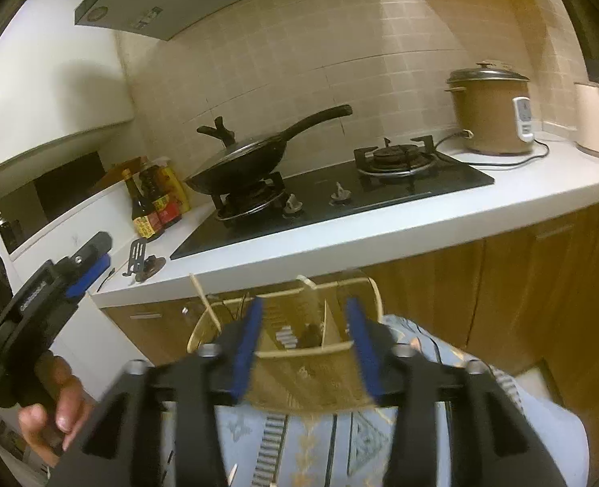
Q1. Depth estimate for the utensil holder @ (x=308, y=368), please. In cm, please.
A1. Around 18.5 cm.

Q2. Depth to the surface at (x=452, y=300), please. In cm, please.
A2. Around 41.1 cm.

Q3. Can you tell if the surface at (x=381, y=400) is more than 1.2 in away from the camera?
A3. Yes.

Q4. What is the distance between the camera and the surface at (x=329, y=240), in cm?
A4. Around 37.2 cm.

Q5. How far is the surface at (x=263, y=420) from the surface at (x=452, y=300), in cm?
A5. Around 39.5 cm.

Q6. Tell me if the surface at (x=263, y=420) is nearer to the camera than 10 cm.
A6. No.

